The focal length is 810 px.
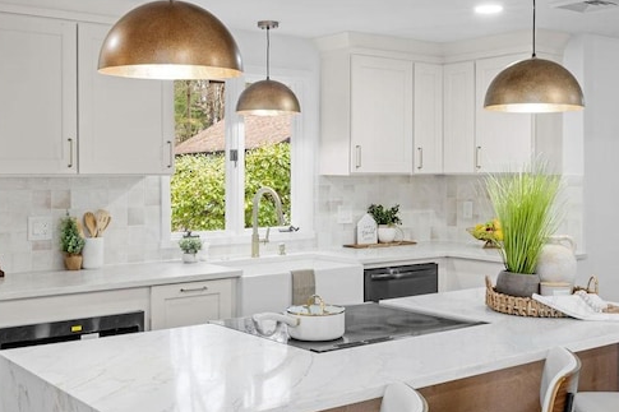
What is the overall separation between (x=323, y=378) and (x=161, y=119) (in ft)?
8.93

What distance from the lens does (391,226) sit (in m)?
5.96

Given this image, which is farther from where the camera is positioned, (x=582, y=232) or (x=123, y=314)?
(x=582, y=232)

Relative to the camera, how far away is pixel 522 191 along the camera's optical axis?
10.4 ft

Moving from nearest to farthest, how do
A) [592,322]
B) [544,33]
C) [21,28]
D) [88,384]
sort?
[88,384] < [592,322] < [21,28] < [544,33]

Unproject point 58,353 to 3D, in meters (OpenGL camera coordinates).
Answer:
(-0.77, -0.45, -2.49)

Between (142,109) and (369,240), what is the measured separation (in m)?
2.05

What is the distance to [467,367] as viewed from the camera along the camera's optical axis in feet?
7.57

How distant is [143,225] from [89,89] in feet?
3.09

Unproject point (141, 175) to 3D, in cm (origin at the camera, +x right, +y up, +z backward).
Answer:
(-94, 17, -452)

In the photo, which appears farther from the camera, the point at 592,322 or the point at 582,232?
the point at 582,232

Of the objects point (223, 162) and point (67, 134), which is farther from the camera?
point (223, 162)

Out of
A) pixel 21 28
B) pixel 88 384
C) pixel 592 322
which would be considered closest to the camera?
pixel 88 384

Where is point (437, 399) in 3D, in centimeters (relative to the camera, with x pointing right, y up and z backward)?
(42, -63, -263)

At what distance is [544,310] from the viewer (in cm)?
308

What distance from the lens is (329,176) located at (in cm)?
573

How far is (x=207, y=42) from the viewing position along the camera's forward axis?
2.10m

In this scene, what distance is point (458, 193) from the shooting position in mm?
6265

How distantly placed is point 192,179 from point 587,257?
106 inches

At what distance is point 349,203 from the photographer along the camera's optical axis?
5.84 metres

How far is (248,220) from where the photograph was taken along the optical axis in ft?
17.8

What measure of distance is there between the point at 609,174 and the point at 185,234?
9.68ft

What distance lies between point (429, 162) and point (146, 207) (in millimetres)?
2111
